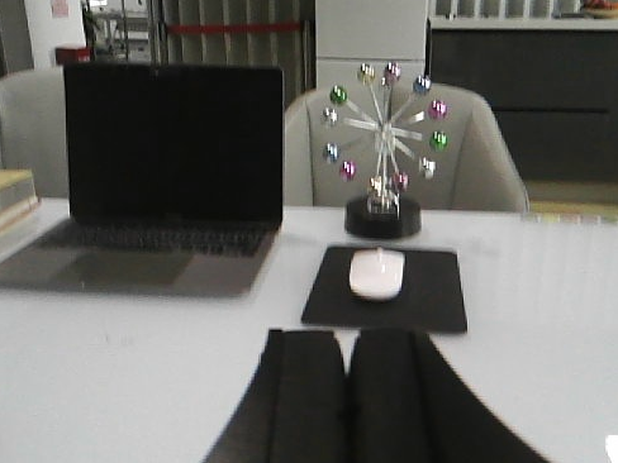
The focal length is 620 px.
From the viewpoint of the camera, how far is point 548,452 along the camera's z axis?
438 millimetres

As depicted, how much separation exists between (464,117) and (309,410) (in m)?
0.975

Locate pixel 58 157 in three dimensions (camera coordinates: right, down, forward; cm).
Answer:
(-49.4, -14.8, 126.1)

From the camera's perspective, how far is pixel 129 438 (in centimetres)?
46.4

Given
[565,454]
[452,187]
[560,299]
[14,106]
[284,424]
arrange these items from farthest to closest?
[14,106]
[452,187]
[560,299]
[565,454]
[284,424]

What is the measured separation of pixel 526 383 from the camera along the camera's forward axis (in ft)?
1.680

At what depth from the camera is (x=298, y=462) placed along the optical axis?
0.271ft

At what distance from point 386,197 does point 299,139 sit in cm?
26.4

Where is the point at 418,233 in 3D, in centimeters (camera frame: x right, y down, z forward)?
(14.8, 0.3, 83.7)

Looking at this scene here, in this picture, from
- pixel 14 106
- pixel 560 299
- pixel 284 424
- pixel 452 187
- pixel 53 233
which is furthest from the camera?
pixel 14 106

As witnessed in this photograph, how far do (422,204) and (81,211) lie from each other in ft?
1.729

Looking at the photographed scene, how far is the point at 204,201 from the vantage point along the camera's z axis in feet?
2.823

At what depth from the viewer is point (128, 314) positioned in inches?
25.12

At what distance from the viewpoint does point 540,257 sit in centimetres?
75.2

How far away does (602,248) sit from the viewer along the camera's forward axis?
77.8cm

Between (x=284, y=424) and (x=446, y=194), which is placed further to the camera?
(x=446, y=194)

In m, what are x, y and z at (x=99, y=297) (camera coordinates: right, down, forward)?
(-0.220, 0.070, 0.674)

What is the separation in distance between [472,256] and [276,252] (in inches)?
9.57

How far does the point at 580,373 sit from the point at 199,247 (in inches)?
17.85

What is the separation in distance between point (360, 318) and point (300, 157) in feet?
1.552

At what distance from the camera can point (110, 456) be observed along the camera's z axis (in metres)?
0.448

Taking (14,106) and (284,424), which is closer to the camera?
(284,424)

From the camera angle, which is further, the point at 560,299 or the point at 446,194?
the point at 446,194
